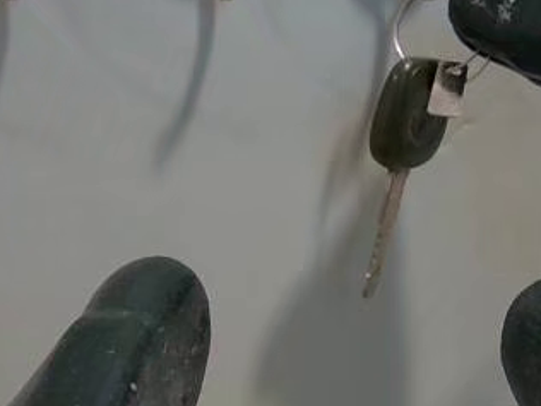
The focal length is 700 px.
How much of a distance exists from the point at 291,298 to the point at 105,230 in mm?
72

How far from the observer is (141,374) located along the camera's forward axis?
0.070 meters

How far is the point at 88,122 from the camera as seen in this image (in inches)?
9.07

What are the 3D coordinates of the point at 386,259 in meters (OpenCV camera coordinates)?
(0.044, 0.022, 0.261)

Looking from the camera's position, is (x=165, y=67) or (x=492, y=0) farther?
(x=165, y=67)

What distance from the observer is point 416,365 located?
0.910 feet

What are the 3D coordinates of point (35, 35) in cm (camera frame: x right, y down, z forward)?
(-7.2, -5.1, 22.1)

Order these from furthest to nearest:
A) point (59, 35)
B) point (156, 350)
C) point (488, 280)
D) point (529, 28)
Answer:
point (488, 280) > point (59, 35) > point (529, 28) > point (156, 350)

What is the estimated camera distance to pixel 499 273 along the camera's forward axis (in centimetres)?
27.2

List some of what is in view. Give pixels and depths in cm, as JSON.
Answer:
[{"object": "black-headed key", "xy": [404, 115], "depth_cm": 20.0}]

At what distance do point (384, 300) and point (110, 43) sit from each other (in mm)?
135

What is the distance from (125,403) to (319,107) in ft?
0.611

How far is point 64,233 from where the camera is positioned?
238mm

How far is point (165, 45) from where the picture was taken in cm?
22.8

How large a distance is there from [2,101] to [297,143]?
0.095 meters

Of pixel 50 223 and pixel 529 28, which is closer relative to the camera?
pixel 529 28

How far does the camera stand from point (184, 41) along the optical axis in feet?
0.751

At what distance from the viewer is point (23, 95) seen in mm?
225
